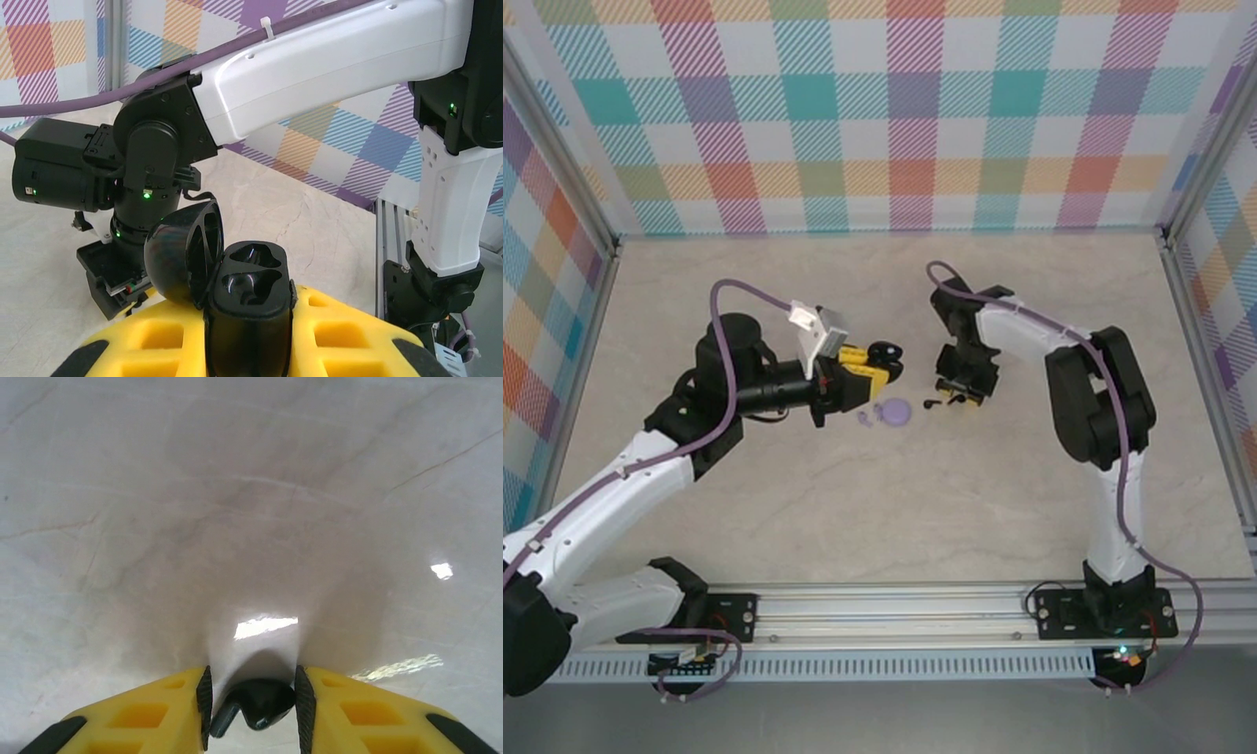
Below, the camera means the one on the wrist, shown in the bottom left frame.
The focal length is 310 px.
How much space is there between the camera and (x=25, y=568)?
82 millimetres

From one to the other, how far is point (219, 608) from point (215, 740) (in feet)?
0.18

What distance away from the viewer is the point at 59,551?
0.258ft

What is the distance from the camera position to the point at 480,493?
0.07 metres

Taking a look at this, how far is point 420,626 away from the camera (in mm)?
81

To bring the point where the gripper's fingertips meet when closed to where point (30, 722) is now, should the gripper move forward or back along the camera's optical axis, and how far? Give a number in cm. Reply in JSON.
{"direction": "forward", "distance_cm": 1.9}

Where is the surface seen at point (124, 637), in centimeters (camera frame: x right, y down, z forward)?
(-3.6, 2.1, 9.0)

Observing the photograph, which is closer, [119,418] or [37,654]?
[119,418]

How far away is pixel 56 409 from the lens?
64 millimetres

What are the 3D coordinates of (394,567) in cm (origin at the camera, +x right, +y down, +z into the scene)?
(3.5, 0.0, 7.4)

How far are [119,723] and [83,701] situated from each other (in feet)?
0.16

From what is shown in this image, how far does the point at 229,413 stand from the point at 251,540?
0.03 m

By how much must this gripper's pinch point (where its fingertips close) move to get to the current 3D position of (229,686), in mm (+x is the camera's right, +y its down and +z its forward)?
(-7, 2, 3)

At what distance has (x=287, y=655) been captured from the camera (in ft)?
0.29

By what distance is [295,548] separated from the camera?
0.07 meters

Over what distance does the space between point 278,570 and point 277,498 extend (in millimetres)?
18

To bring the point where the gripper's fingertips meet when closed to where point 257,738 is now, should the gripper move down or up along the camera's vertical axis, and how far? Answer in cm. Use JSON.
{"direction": "down", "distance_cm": 2.4}

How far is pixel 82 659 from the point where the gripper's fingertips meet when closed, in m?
0.05

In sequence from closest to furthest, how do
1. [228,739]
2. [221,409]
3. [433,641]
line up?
1. [221,409]
2. [433,641]
3. [228,739]

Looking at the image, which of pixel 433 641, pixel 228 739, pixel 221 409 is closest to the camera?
pixel 221 409

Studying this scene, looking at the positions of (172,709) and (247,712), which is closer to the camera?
(172,709)

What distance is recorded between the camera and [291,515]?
0.231 feet

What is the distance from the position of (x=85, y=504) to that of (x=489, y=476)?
0.09m

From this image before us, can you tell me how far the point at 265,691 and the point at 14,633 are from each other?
77mm

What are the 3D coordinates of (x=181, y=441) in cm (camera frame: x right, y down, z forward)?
(-1.4, -2.7, 6.5)

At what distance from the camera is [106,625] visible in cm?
8.9
